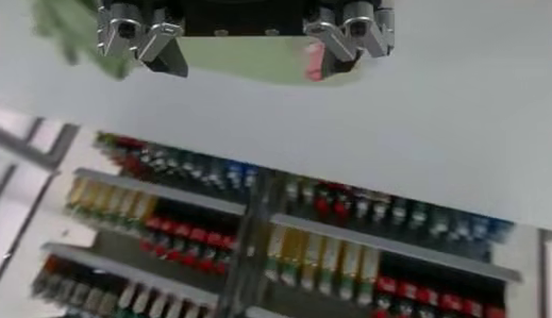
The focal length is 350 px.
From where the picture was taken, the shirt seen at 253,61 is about 36 cm away.
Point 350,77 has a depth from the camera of 34 cm.
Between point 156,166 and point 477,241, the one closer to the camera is point 477,241.
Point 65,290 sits 147 cm from the camera.
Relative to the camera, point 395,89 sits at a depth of 34 cm.
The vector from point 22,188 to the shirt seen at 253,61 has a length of 279 cm.
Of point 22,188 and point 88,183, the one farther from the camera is point 22,188.
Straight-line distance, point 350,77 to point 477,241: 132 cm.
